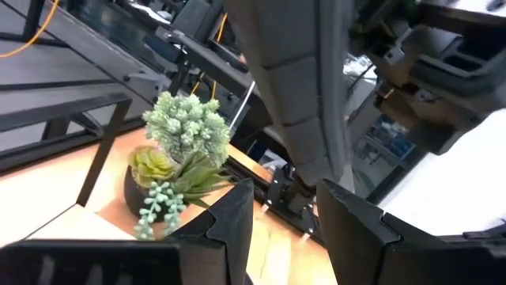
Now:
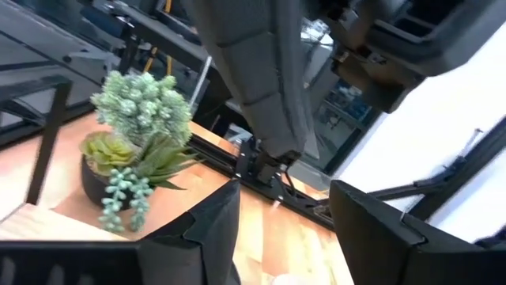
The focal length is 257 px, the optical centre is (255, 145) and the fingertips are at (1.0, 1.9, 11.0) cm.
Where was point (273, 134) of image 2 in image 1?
[308, 159]
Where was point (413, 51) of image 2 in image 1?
[462, 86]
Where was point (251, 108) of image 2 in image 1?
[290, 130]
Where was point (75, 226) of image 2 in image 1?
[114, 231]
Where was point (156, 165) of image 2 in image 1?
[192, 182]
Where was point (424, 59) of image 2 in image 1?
[476, 94]
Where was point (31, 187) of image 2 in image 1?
[82, 189]
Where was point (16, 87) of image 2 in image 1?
[87, 101]
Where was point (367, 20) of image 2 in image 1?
[412, 57]
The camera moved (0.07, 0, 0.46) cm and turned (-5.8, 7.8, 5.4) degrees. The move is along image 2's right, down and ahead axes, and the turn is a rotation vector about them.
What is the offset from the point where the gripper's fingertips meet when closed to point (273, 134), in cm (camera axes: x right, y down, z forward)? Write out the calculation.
Same point in image 1: (308, 159)
Lens distortion: small
Without the rotation = (308, 159) rotated by (5.8, -7.8, -5.4) degrees = (272, 130)
Shift in y = 130 − 134 = -4 px, too small to triangulate
Estimated depth ≈ 11.2 cm
Right of the camera = (x − centre x) × depth ÷ focal length = (273 − 255) × 11.2 ÷ 257 = 0.8 cm
Down from the camera = (y − centre y) × depth ÷ focal length = (134 − 145) × 11.2 ÷ 257 = -0.5 cm
Offset = (right, down, depth) − fingertips = (0.8, -0.5, 11.2) − (1.0, 1.9, 11.0) = (-0.2, -2.4, 0.2) cm
Between the fingers? no
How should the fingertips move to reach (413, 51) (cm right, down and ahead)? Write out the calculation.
Same point in image 1: (462, 86)
Lens distortion: small
Without the rotation = (462, 86) rotated by (5.8, -7.8, -5.4) degrees = (408, 48)
Shift in x = 408 − 413 = -5 px, too small to triangulate
Estimated depth ≈ 11.7 cm
Right of the camera = (x − centre x) × depth ÷ focal length = (413 − 255) × 11.7 ÷ 257 = 7.2 cm
Down from the camera = (y − centre y) × depth ÷ focal length = (51 − 145) × 11.7 ÷ 257 = -4.3 cm
Offset = (right, down, depth) − fingertips = (7.2, -4.3, 11.7) − (1.0, 1.9, 11.0) = (6.2, -6.2, 0.7) cm
Between the fingers? no
